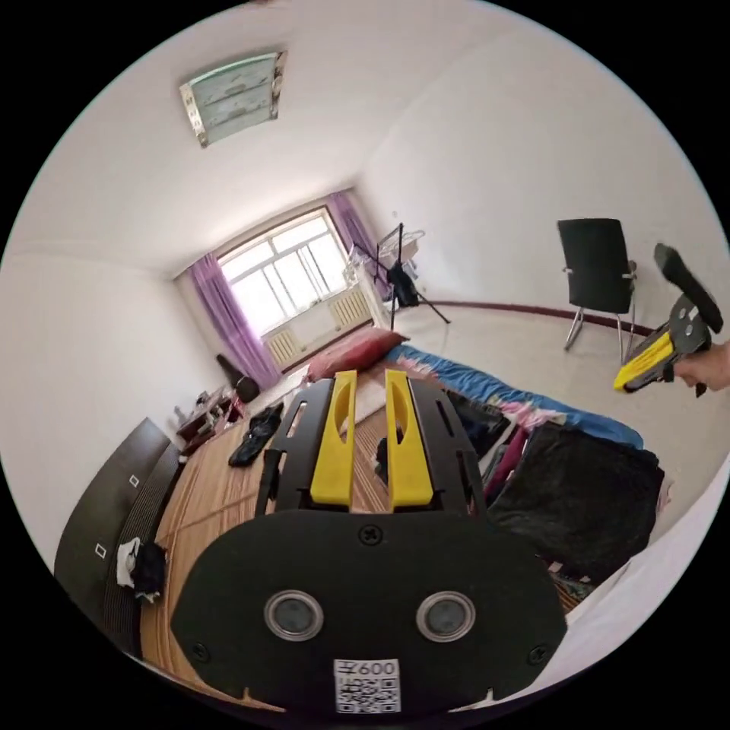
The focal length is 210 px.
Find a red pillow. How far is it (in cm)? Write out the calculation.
Pixel: (363, 348)
Opposite edges: (308, 381), (392, 331)
Apparent span = sqrt((392 - 308)**2 + (381 - 331)**2) = 98 px
Actual span ~ 79.7 cm
Depth = focal length * actual span / apparent span = 210 * 79.7 / 98 = 170.8 cm
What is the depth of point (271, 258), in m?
4.301
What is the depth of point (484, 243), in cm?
233.2
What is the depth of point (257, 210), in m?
3.219
